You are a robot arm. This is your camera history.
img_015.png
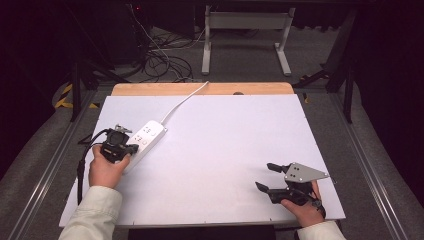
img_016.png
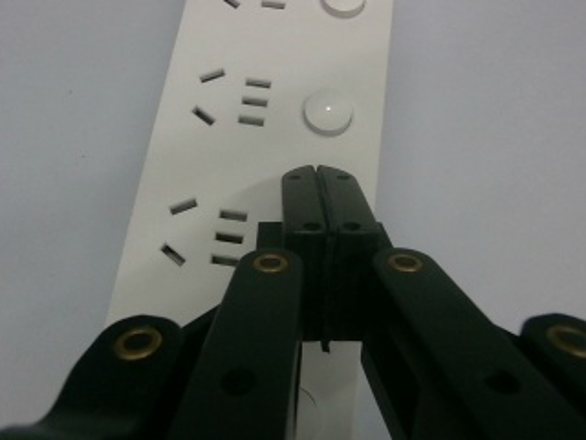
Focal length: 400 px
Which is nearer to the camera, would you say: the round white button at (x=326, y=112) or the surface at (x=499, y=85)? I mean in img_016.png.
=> round white button at (x=326, y=112)
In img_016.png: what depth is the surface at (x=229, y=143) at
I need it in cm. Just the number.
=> 11.8
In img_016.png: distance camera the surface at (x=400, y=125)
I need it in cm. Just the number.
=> 15.7
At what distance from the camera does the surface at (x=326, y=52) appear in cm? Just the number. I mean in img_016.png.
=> 12.7
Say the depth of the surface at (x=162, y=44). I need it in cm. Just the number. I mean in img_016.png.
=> 16.1
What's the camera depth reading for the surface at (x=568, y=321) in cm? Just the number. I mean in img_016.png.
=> 6.4
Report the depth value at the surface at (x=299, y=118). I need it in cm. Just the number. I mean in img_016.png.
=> 12.1
